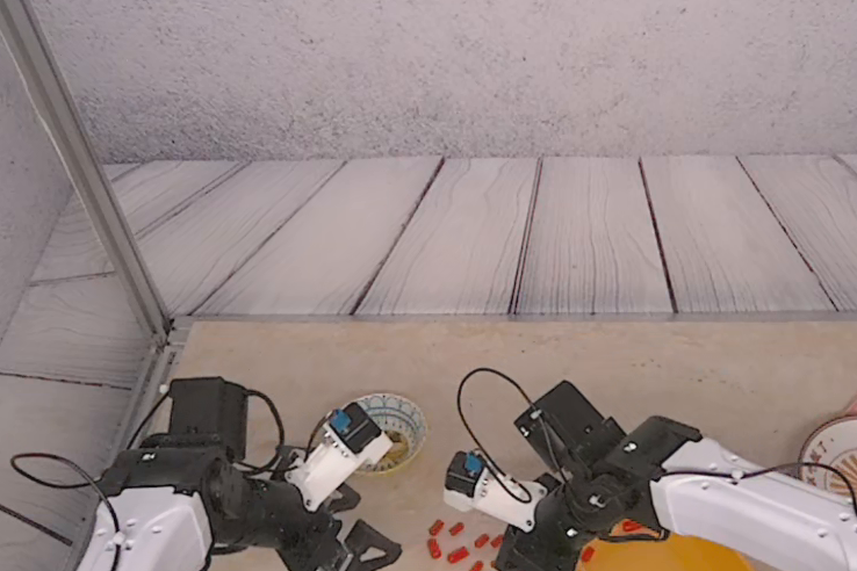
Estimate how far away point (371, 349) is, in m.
1.213
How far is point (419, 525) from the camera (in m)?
1.018
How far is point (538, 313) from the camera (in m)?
1.273
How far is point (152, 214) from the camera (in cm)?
113.7
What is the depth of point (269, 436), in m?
0.735
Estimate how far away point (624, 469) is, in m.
0.661
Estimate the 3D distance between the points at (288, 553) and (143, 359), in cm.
64.1
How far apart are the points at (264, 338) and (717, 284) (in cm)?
64.1
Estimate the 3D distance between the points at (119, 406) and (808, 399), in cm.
92.5
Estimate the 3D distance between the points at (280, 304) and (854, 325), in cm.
81.8
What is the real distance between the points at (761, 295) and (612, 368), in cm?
25.9
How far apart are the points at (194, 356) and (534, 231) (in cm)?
50.1
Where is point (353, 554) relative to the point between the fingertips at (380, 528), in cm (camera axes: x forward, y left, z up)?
-9.7, 0.6, -0.5
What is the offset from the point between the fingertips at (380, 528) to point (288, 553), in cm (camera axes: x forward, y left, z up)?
-7.9, 6.6, -0.8
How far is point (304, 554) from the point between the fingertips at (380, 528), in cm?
10.6
